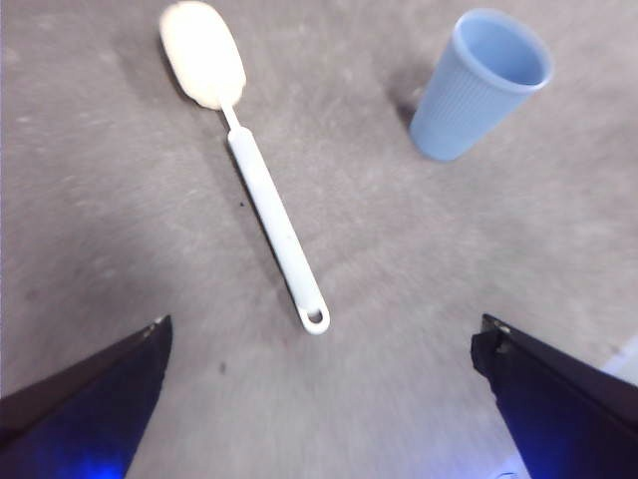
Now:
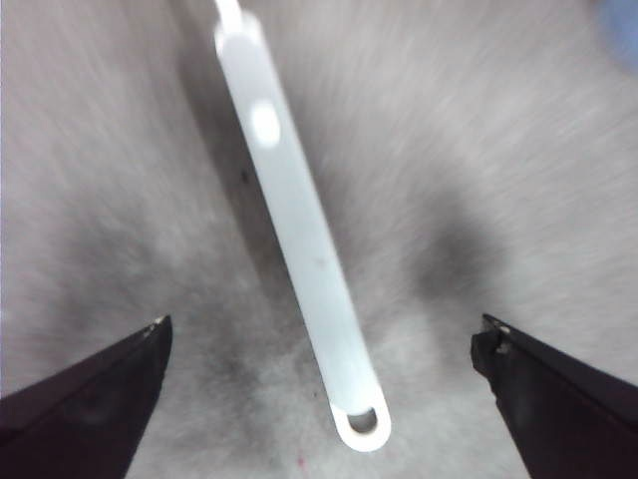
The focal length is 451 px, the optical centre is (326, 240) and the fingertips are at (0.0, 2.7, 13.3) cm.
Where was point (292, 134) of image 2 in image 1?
[270, 181]
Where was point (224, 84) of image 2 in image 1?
[231, 158]
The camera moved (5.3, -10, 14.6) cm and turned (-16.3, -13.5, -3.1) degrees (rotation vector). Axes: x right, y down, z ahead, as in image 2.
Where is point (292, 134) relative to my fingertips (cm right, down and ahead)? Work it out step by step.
Same point in image 1: (270, 181)
Lens distortion: small
Corrected for the turn = (270, 181) rotated by (16.3, 13.5, 3.1) degrees = (385, 41)
Parallax in x = 385 - 292 = 93 px
Pixels from centre = 385 - 326 = 59 px
Depth = (focal length * move right - pixels from centre * move ahead) / parallax = (451 * 5.3 - 59 * 14.6) / 93 = (2390.3 - 861.4) / 93 = 1528.9 / 93 = 16.4 cm
Right of the camera = (x - centre x) * depth / focal length = (292 - 326) * 16.4 / 451 = -1.2 cm
Down from the camera = (y - centre y) * depth / focal length = (134 - 240) * 16.4 / 451 = -3.9 cm
Offset = (right, down, depth) - fingertips = (-1.2, -3.9, 16.4) - (0.0, 2.7, 13.3) = (-1.2, -6.6, 3.1) cm
Between the fingers? no
